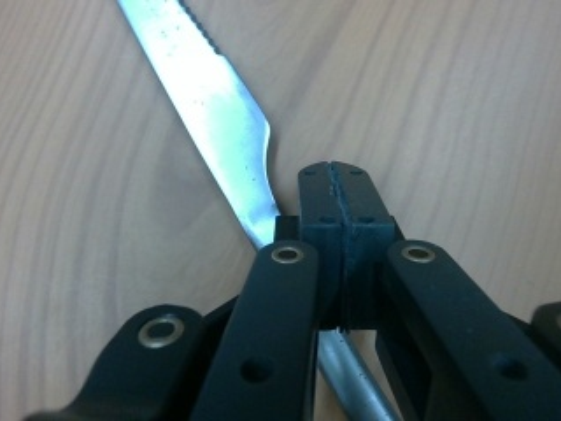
Depth-wise, of the surface at column 347, row 178 and the surface at column 363, row 72, the nearer is the surface at column 347, row 178.
Comparing the surface at column 11, row 74 and the surface at column 149, row 321, the more distant object is the surface at column 11, row 74.
Seen from the camera, the surface at column 32, row 365 lies at a depth of 11.4 centimetres.
A string stretched from the surface at column 347, row 178 to the surface at column 384, row 379 would measure 5.4 centimetres.
Measured from the camera, the farther of the surface at column 384, row 379 and the surface at column 21, row 46 is the surface at column 21, row 46.
